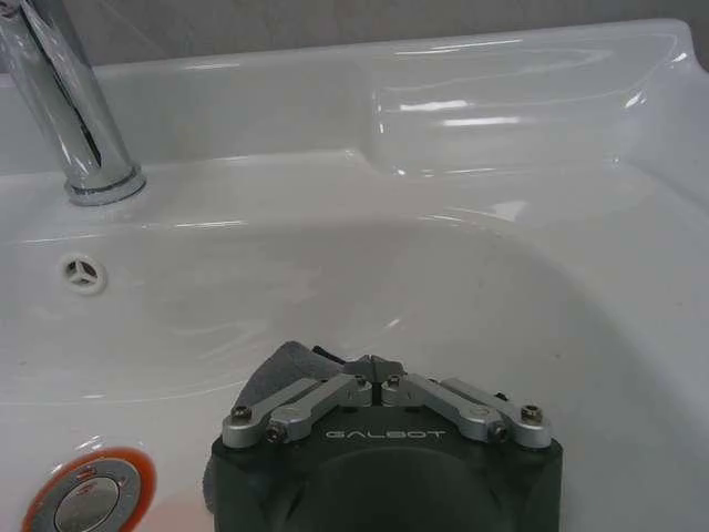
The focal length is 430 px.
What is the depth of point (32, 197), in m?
0.30
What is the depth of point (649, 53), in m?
0.29
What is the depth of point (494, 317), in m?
0.21
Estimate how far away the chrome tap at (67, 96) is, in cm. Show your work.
Real size ~ 4.3 cm
Opposite edges: (32, 114), (97, 82)
Size in pixels = sqrt((97 - 32)**2 + (114 - 82)**2) = 72 px
Distance = focal length * real size / size in pixels = 430 * 4.3 / 72 = 25.7 cm
